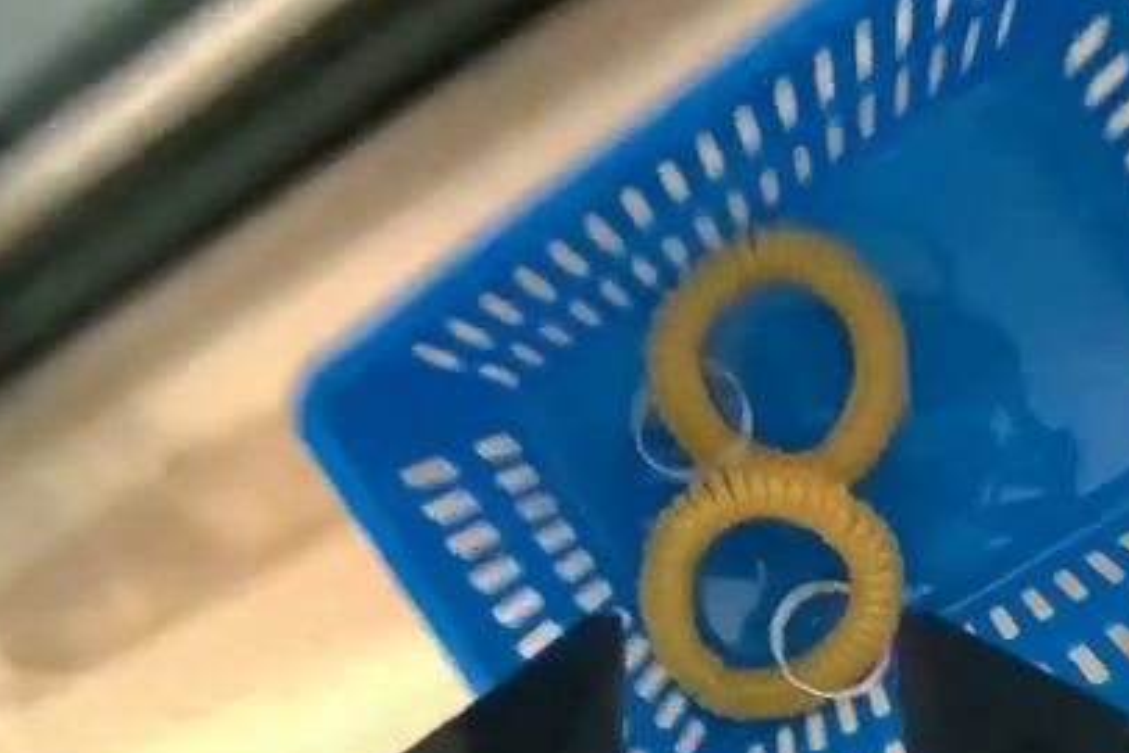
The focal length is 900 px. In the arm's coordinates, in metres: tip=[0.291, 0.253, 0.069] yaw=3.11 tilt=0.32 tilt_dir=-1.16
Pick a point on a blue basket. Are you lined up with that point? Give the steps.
Blue basket: at (1097, 412)
Going straight down, the gripper lands at: (790, 572)
Offset right in the image ≈ 0.059 m
Offset up in the image ≈ 0.032 m
Image right, in the arm's axes = (cos(yaw), sin(yaw)) = (cos(3.11), sin(3.11)) = (-1.000, 0.032)
Image up, in the arm's axes = (-sin(yaw), cos(yaw)) = (-0.032, -1.000)
Move = offset right × image right + offset up × image up = 0.059 × (-1.000, 0.032) + 0.032 × (-0.032, -1.000) = (-0.060, -0.030) m
Goal = tip + move = (0.291, 0.253) + (-0.060, -0.030) = (0.231, 0.223) m
Length of the move = √((-0.060)² + (-0.030)²) = 0.067 m
Lined up (within 0.02 m)? 0.067 ≥ 0.02, so no
